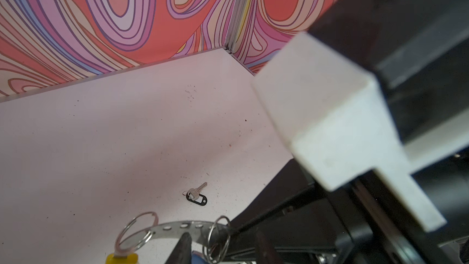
> Before grasping the black-tagged key located at [194, 196], does the gripper need to go left?
yes
> Compute the distance along the gripper's forward axis from the finger tips to the black-tagged key located at [194, 196]. Measure in cm. Roughly is fine. Just the number.
26
